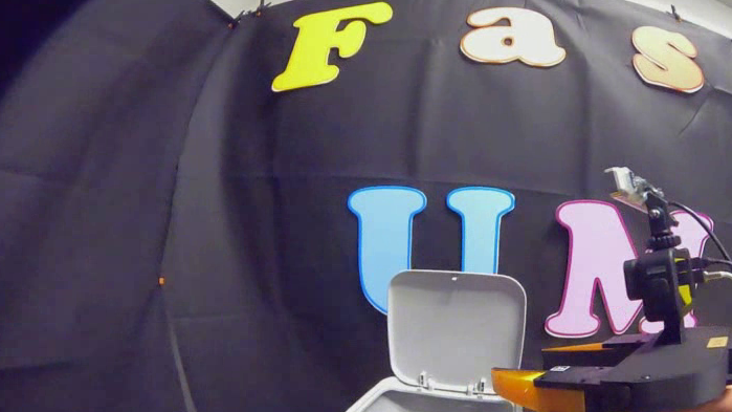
Operator: What's the depth of the spot at pixel (198, 245) in this frame? Measure in centimetres. Format: JSON
Robot: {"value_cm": 76.1}
Operator: The spot at pixel (369, 376) is how far from the camera? Measure in centimetres. Format: JSON
Robot: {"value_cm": 70.3}
Operator: Relative to the camera, is the spot at pixel (600, 128) nearer than the spot at pixel (241, 193)? Format: JSON
Robot: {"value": true}
Operator: Can you tell how far the spot at pixel (488, 141) is from the camera? Measure in centimetres. Format: JSON
Robot: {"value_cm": 63.0}
Operator: Find the depth of the spot at pixel (532, 82). Measure in centimetres. Format: JSON
Robot: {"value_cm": 60.4}
Operator: Where along the depth axis is the spot at pixel (239, 234), counting from the camera? Measure in centimetres. Format: JSON
Robot: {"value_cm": 81.0}
